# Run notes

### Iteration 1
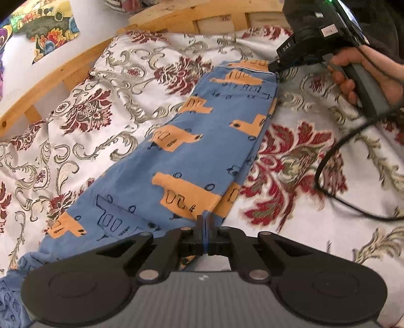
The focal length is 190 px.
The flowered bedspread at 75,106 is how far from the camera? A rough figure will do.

41 centimeters.

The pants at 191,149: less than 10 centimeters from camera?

No.

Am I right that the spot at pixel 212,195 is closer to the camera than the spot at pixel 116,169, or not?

Yes.


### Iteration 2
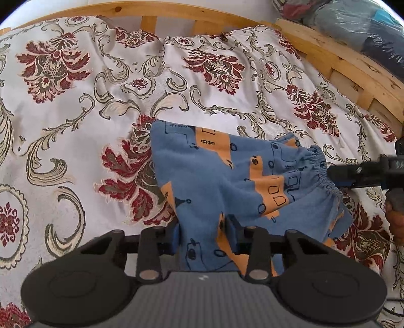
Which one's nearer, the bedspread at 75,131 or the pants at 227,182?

The pants.

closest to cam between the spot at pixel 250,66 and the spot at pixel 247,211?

The spot at pixel 247,211.

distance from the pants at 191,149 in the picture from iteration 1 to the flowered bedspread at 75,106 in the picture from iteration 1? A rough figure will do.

42 centimeters.

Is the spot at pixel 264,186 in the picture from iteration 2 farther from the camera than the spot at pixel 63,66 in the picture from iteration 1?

No.

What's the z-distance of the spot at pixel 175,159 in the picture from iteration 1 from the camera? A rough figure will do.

23 centimeters.

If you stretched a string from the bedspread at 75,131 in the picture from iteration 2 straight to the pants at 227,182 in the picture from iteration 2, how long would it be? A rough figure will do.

21 centimeters.

